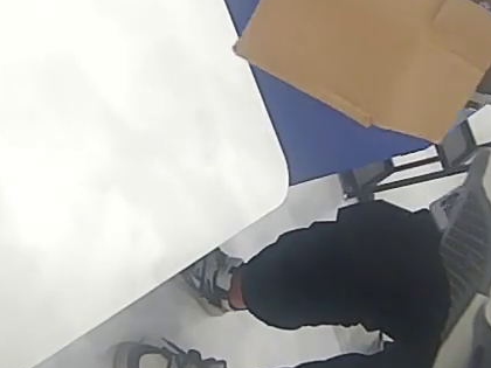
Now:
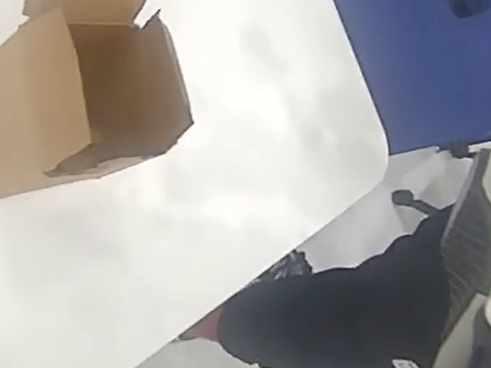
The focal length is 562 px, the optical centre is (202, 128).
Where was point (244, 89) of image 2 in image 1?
[154, 114]
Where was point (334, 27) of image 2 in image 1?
[238, 65]
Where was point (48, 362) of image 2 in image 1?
out of view
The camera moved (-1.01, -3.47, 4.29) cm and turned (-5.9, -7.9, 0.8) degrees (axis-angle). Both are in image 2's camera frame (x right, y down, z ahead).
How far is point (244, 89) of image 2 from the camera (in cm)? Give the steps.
In image 1: (154, 114)
Lens distortion: small
Without the rotation = (154, 114) rotated by (5.9, 7.9, -0.8) degrees = (231, 56)
Shift in y = 56 - 89 = -33 px
Pixels from centre = 56 - 128 = -72 px
Depth = (focal length * move down - pixels from centre * move ahead) / shift = (562 * (-3.47) - (-72) * 4.29) / (-33) = (-1950.14 - (-308.88)) / (-33) = -1641.26 / (-33) = 49.7 cm
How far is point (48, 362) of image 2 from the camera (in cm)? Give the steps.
In image 1: out of view, so can't triangulate
Estimated depth ~ 34.0 cm
